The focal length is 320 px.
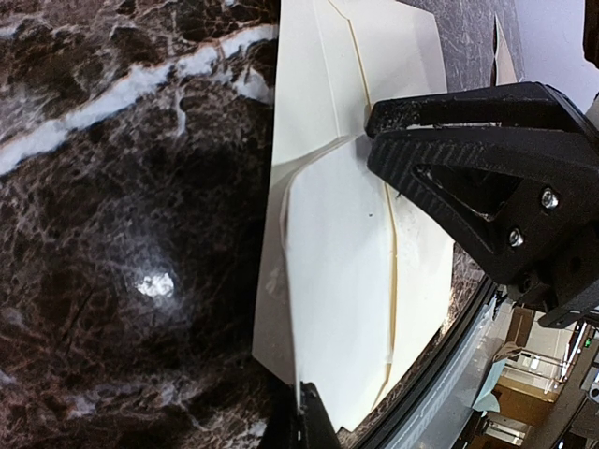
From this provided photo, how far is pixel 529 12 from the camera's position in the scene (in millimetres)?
434

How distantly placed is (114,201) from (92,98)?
0.024m

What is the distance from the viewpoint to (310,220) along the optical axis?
3.97 inches

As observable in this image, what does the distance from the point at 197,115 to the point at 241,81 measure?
17 millimetres

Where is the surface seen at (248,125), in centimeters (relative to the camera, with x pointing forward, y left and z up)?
(8.5, 1.2, 2.8)

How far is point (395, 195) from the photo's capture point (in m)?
0.138

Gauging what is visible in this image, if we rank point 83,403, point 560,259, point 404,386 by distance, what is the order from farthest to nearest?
1. point 404,386
2. point 560,259
3. point 83,403

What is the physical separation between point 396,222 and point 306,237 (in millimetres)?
60

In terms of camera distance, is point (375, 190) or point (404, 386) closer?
point (375, 190)

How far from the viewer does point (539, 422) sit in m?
3.559

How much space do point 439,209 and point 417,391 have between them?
199 millimetres

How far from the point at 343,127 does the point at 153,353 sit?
3.69 inches

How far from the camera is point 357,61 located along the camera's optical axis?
0.110 meters

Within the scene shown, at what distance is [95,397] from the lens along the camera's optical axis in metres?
0.065

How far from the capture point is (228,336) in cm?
9.2

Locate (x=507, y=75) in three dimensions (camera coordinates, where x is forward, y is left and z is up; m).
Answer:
(0.311, -0.273, 0.190)

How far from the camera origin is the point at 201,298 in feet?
0.275

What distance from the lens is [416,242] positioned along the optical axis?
0.162 metres

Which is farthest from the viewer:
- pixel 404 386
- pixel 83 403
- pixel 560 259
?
pixel 404 386

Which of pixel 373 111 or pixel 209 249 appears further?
pixel 373 111

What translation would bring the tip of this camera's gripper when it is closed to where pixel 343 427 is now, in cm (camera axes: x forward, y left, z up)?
(5.6, -2.5, -5.4)

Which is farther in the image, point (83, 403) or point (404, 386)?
point (404, 386)

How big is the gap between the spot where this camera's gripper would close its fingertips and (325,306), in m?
0.034

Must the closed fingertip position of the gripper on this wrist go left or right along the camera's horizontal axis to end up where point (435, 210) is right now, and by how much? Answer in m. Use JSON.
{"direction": "right", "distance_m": 0.048}

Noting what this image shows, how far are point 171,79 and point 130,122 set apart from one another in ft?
0.048

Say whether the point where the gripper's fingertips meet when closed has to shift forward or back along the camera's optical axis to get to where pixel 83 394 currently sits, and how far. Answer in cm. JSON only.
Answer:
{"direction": "back", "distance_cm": 3.0}

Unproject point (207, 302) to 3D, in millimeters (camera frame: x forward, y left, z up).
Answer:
(85, 23, -21)
